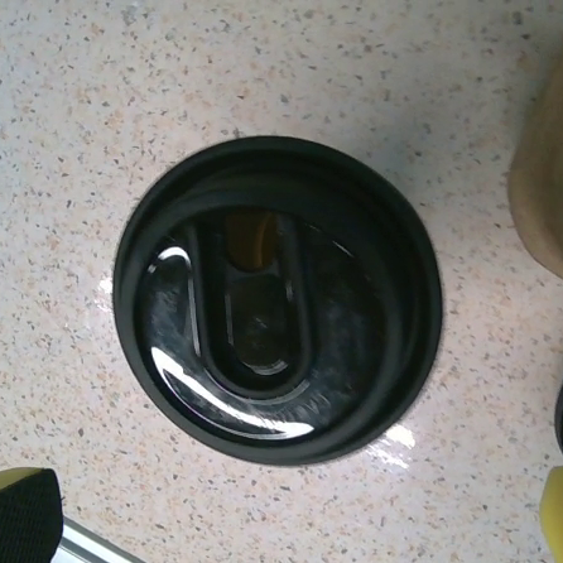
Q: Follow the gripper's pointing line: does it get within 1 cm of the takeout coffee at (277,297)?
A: no
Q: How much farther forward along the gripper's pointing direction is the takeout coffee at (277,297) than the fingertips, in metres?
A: That'd be 0.034 m.
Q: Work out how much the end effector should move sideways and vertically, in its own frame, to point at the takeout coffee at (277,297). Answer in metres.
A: It's 0.004 m left and 0.024 m up.
